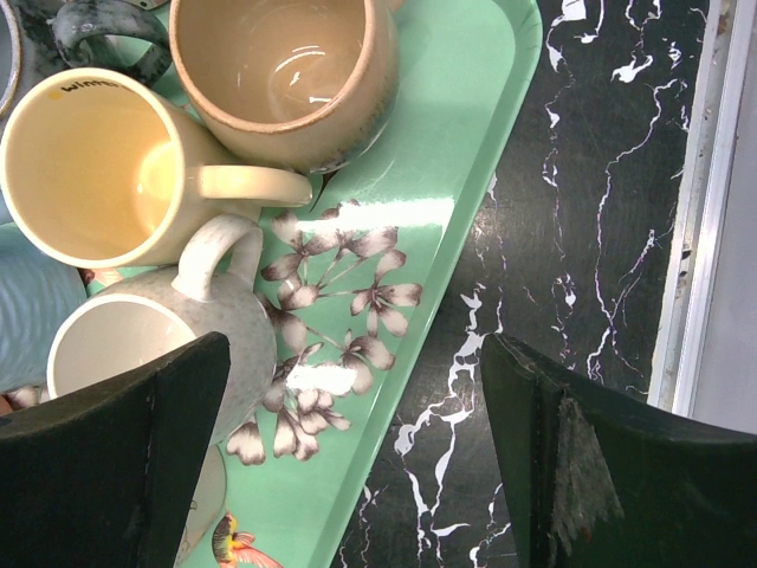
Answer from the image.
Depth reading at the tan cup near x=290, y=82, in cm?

26.3 cm.

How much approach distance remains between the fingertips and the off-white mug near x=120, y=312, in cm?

4.9 cm.

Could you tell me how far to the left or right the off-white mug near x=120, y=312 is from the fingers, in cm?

11.3 cm left.

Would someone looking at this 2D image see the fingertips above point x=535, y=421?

Yes.

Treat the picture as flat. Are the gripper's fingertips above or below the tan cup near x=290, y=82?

Below.

